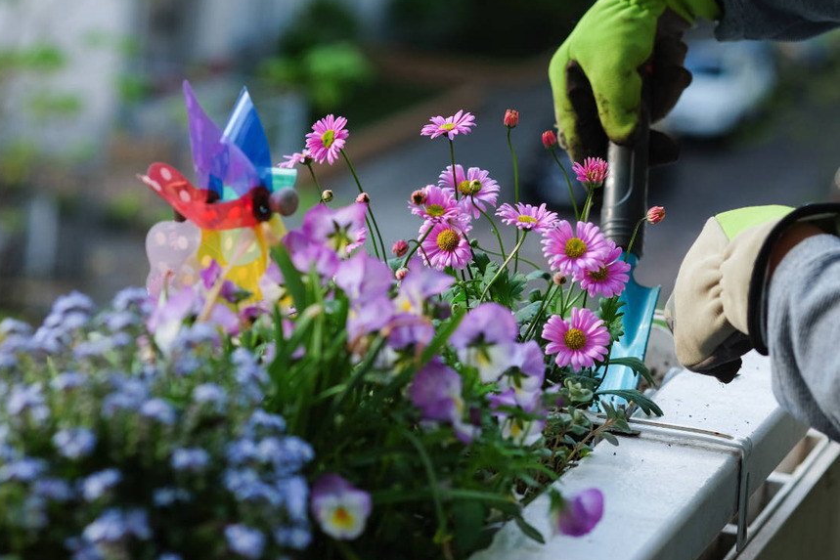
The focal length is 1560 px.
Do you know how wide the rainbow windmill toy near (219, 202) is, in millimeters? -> It's about 131 millimeters across.
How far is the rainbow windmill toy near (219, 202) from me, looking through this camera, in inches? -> Roughly 40.0 inches.
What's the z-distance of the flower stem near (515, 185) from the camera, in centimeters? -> 119.2 centimeters or so.
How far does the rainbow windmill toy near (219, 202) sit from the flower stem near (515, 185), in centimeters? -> Around 27.4 centimeters, point to point.
